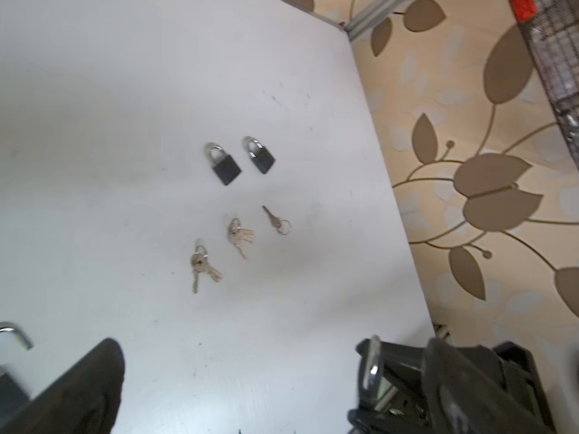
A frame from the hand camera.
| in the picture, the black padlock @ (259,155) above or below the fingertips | Above. |
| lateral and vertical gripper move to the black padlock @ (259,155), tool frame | Left by 18 millimetres and down by 72 millimetres. |
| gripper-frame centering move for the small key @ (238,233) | Left by 44 millimetres and down by 138 millimetres. |
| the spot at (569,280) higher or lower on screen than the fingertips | Higher. |
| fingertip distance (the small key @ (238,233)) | 298 millimetres. |
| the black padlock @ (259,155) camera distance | 440 millimetres. |
